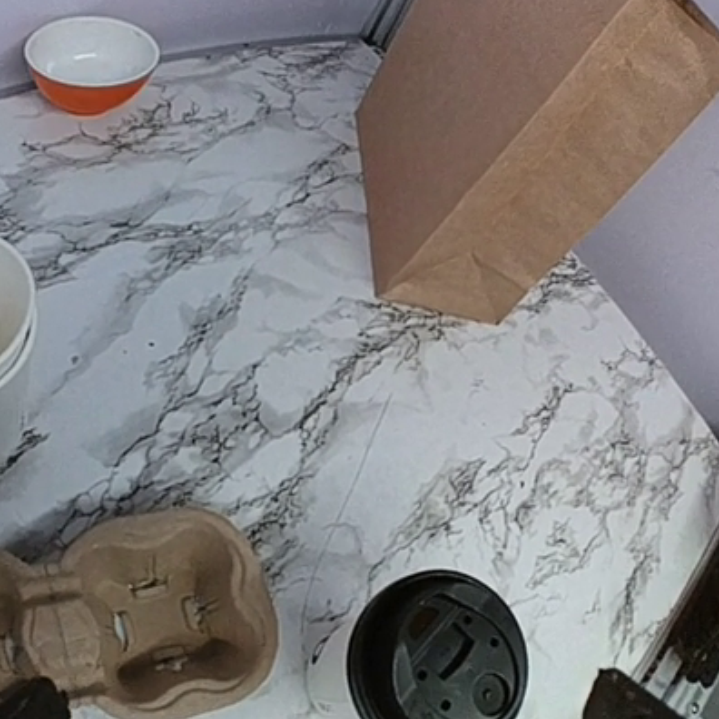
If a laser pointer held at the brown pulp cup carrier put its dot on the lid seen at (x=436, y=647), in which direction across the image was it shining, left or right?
Right.
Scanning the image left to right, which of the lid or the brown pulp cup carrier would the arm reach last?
The lid.
